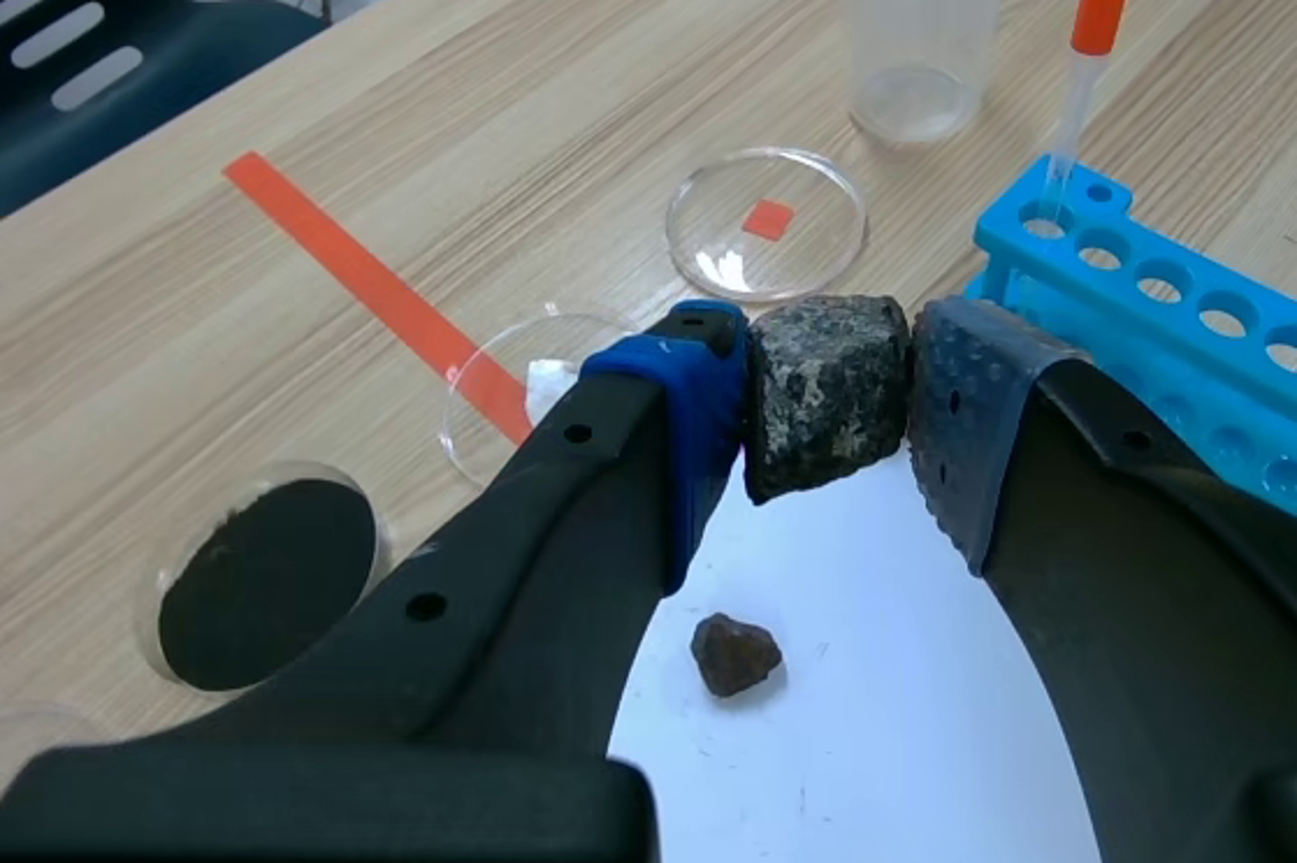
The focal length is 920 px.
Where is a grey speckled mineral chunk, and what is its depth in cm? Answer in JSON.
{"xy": [829, 356], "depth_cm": 13.7}
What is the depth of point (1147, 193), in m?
0.42
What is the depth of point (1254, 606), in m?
0.08
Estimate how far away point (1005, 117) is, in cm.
45.6
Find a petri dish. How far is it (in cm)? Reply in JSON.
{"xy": [769, 223], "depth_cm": 42.5}
